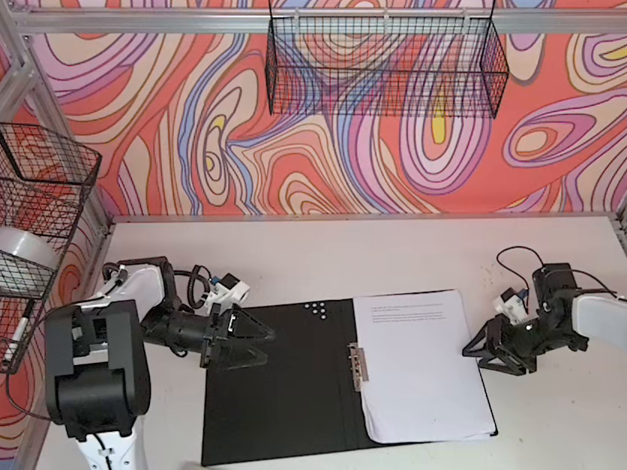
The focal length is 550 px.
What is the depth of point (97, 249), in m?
1.237
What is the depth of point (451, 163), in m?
1.183
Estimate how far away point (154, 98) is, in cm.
105.1
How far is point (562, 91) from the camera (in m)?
1.046
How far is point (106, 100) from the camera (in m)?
1.039
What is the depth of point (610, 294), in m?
0.726
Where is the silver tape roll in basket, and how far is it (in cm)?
(15, 259), 71.6 cm
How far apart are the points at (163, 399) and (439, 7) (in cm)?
82.6
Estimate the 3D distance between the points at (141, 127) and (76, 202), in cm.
33.5
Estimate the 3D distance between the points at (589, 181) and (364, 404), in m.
0.722
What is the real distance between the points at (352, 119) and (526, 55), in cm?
34.4
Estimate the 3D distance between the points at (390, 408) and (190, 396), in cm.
34.7
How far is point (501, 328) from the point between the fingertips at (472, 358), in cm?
10.9
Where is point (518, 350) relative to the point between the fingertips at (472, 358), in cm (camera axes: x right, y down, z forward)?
5.5, -2.8, -9.2
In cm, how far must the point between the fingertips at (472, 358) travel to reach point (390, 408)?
17.9
